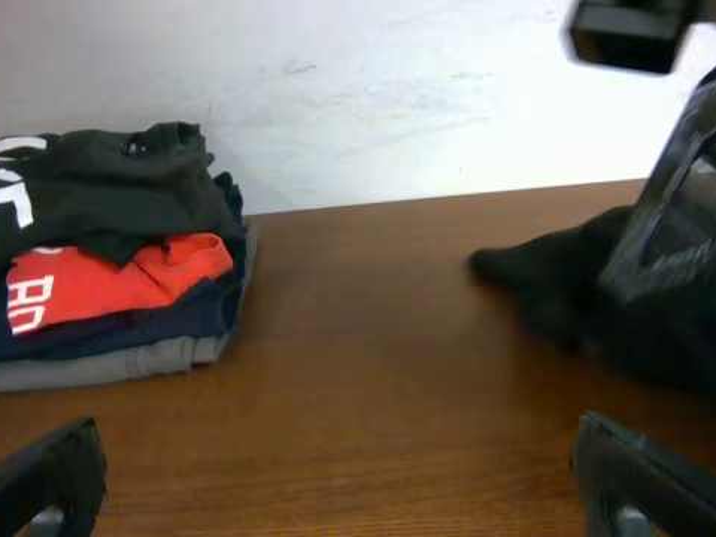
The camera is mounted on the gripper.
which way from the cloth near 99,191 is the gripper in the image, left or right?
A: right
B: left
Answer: A
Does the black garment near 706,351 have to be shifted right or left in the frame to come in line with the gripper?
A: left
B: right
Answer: A
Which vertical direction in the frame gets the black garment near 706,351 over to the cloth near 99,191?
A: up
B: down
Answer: A
